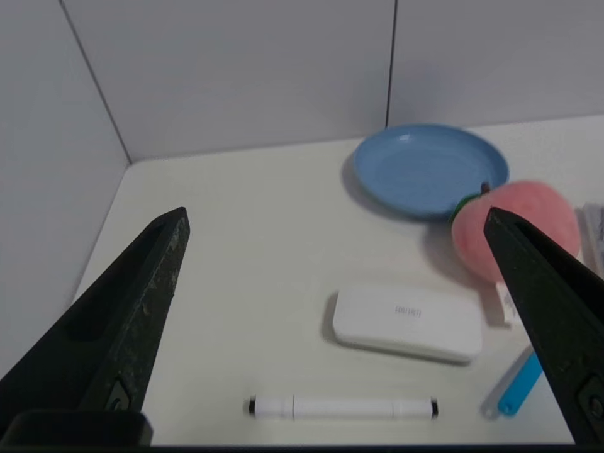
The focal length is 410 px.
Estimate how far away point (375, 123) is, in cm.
62.2
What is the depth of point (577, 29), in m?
0.550
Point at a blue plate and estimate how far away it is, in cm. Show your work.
Location: (425, 164)
Edge pixels: (355, 171), (508, 171)
Size in the image = 508 − 355 = 153 px
True size ≈ 19.4 cm
Distance = focal length × true size ÷ size in the image = 410 × 19.4 ÷ 153 = 52.0 cm
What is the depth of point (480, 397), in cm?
32.7
